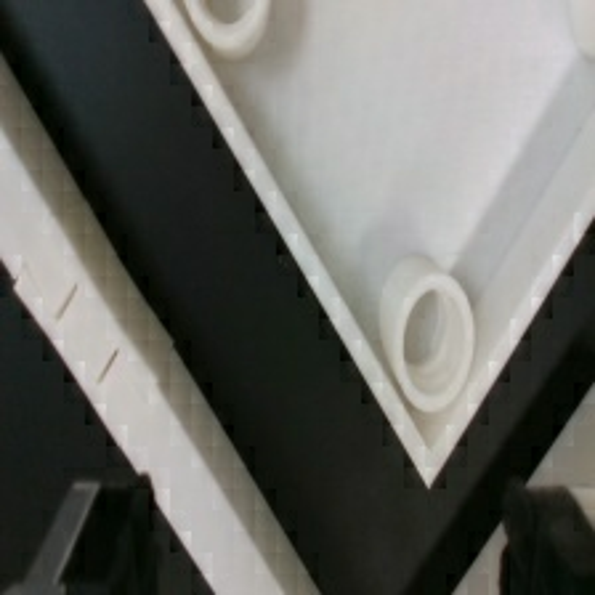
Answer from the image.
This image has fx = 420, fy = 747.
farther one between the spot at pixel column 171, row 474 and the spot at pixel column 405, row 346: The spot at pixel column 405, row 346.
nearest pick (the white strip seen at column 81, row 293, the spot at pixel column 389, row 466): The white strip seen at column 81, row 293.
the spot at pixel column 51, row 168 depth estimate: 16.6 cm.
